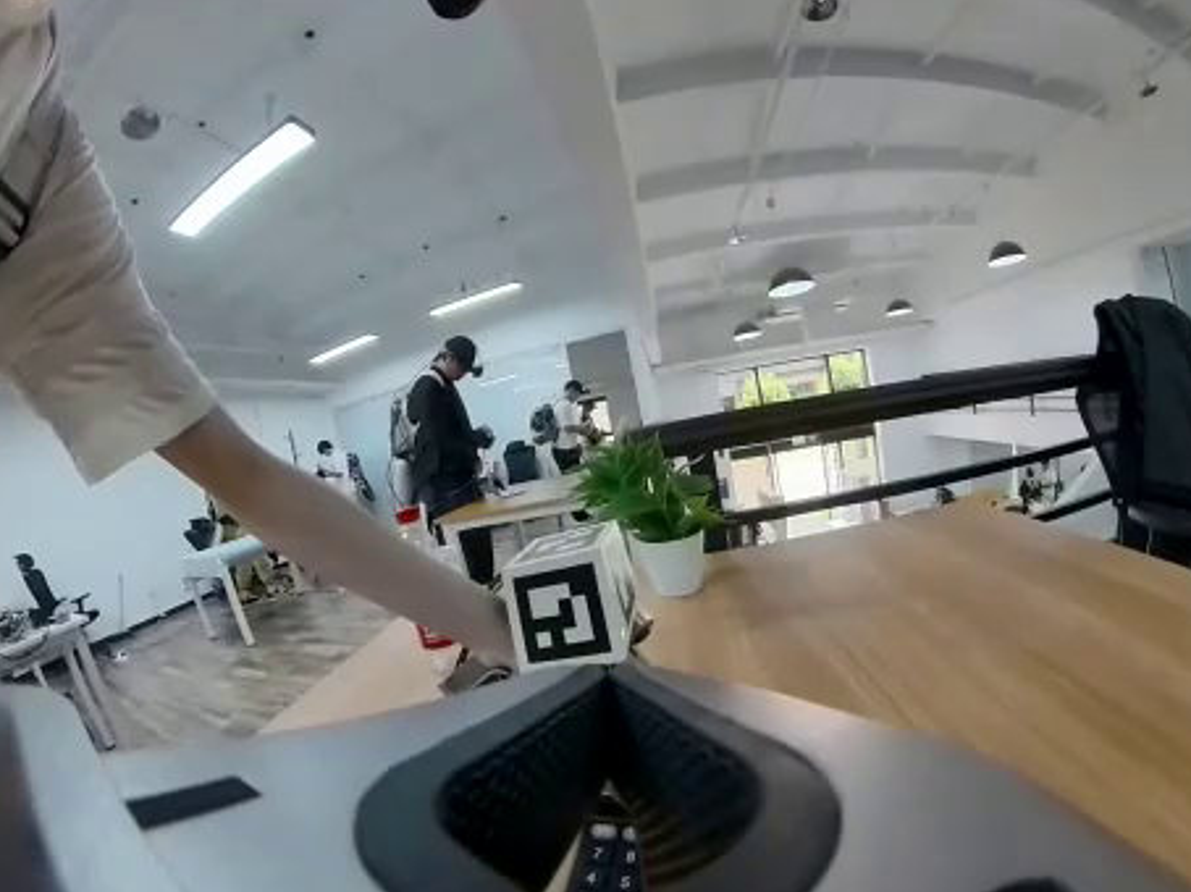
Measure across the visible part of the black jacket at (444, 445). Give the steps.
Actual size ≈ 70.7 cm
Edge pixels: (438, 375), (448, 488)
Size in pixels = √((448 − 438)² + (488 − 375)²) = 113 px
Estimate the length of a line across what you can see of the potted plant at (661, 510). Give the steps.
Actual size ≈ 22.6 cm
Edge pixels: (609, 447), (702, 561)
Size in pixels = √((702 − 609)² + (561 − 447)²) = 147 px
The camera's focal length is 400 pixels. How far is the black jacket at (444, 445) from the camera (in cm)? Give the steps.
Distance from the camera = focal length × actual size / size in pixels = 400 × 70.7 / 113 = 250.3 cm
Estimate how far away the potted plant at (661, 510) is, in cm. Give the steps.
Distance from the camera = focal length × actual size / size in pixels = 400 × 22.6 / 147 = 61.5 cm
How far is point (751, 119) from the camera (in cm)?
291.7
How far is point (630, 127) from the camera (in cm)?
295.7
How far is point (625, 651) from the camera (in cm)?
21.0
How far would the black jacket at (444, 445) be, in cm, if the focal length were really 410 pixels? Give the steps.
Distance from the camera = focal length × actual size / size in pixels = 410 × 70.7 / 113 = 256.5 cm
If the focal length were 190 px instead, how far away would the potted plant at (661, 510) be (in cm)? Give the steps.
Distance from the camera = focal length × actual size / size in pixels = 190 × 22.6 / 147 = 29.2 cm
